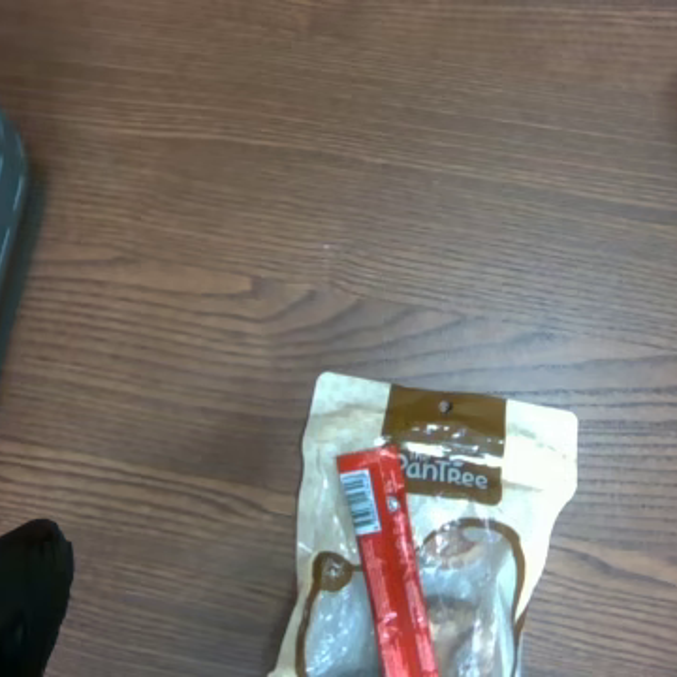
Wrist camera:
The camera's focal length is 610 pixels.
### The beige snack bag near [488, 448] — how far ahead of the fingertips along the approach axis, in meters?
The forward offset of the beige snack bag near [488, 448] from the gripper's fingertips along the tool axis is 0.214 m.

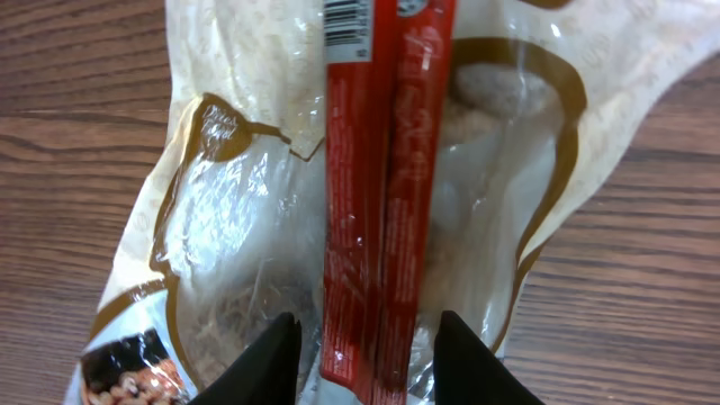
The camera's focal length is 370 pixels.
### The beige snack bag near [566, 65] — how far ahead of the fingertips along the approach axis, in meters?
The forward offset of the beige snack bag near [566, 65] from the gripper's fingertips along the tool axis is 0.038 m.

